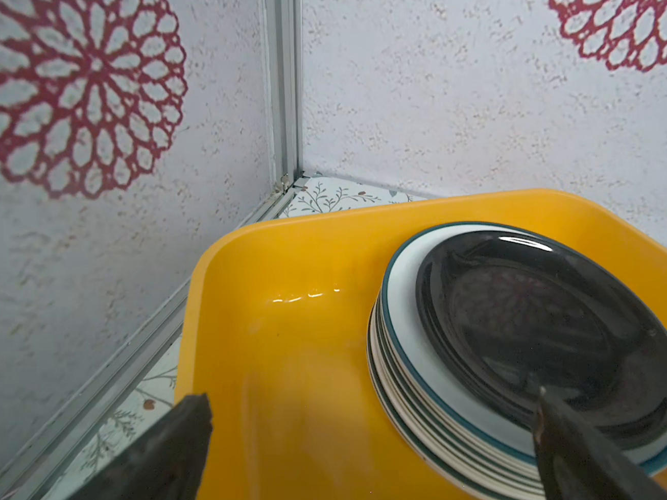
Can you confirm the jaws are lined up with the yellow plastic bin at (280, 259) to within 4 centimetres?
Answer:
no
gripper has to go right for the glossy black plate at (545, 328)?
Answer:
yes
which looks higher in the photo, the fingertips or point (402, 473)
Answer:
the fingertips
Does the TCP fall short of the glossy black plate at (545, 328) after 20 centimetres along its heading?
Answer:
no
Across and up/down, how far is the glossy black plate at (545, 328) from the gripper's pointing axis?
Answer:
right: 11.5 centimetres / down: 7.1 centimetres
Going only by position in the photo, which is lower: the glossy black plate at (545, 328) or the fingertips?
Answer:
the fingertips
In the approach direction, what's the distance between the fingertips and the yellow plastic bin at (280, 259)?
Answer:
16.5 centimetres
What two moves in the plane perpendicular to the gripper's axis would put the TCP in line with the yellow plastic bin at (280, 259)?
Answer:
left: 6.7 centimetres / down: 5.9 centimetres
